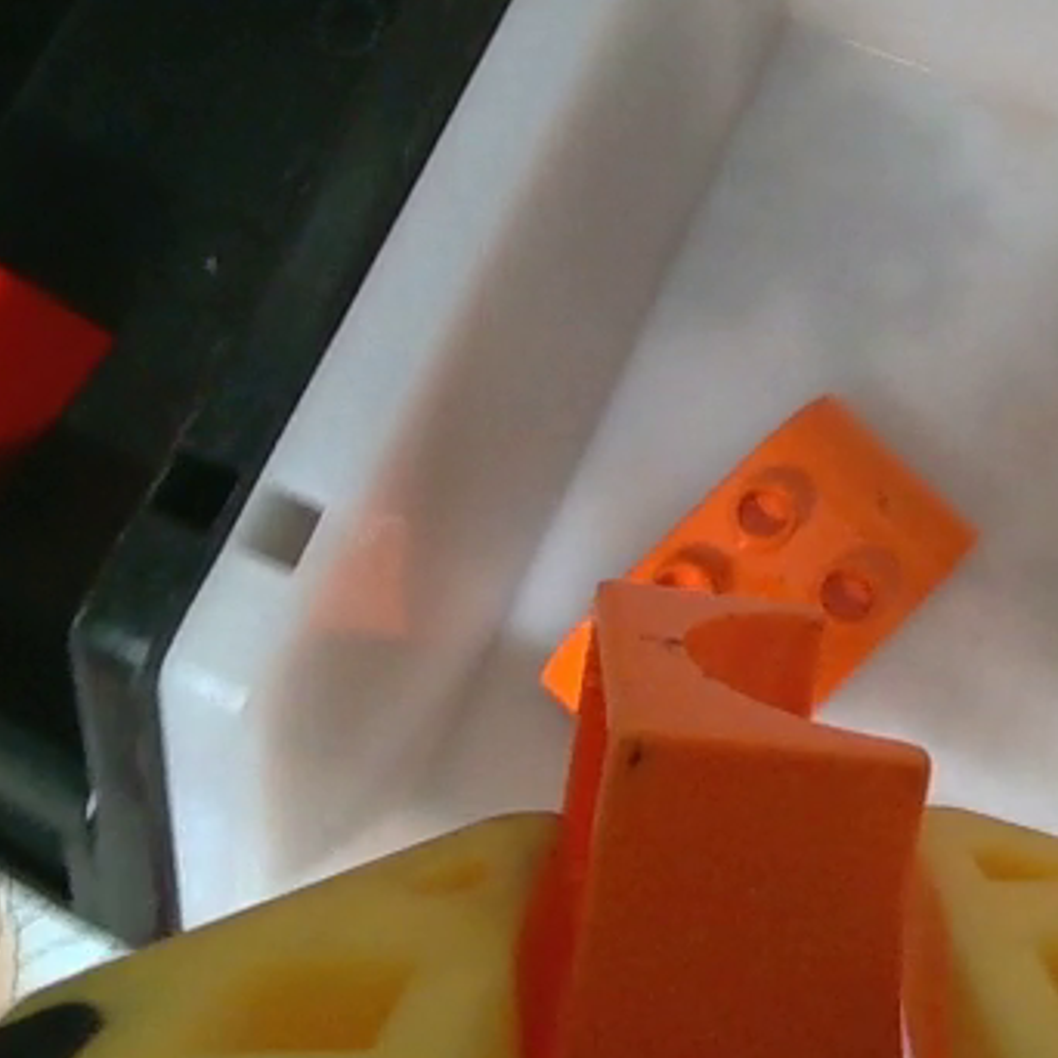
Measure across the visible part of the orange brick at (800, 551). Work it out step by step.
Actual size: about 3.0 cm
Edge pixels: (727, 481), (887, 636)
Apparent size = sqrt((887 - 727)^2 + (636 - 481)^2) = 223 px
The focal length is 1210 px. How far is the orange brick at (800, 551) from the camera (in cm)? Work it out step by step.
Distance = focal length * actual size / apparent size = 1210 * 3.0 / 223 = 16.3 cm
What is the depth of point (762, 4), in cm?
18.7
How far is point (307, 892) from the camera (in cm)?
7.7
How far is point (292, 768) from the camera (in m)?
0.126
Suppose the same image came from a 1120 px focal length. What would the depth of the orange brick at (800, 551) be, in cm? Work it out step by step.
Distance = focal length * actual size / apparent size = 1120 * 3.0 / 223 = 15.1 cm
